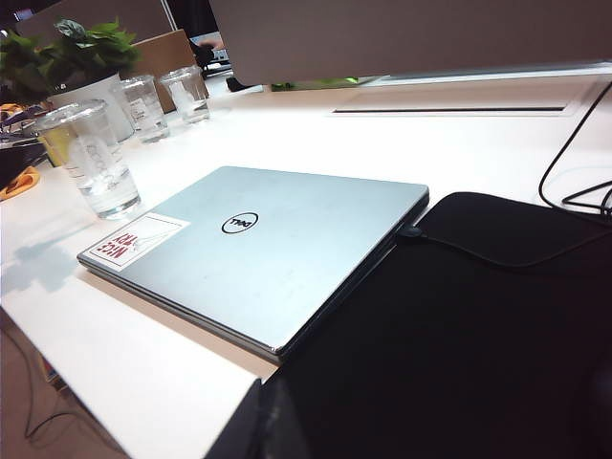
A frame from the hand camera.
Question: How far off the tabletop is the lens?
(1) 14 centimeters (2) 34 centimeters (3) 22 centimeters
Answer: (3)

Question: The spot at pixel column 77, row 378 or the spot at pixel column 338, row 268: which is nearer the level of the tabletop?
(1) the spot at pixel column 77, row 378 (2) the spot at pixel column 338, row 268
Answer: (1)

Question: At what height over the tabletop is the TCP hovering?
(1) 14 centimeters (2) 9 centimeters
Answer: (1)

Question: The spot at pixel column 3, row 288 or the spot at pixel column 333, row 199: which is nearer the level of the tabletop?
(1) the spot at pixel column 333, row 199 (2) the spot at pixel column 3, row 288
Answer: (2)

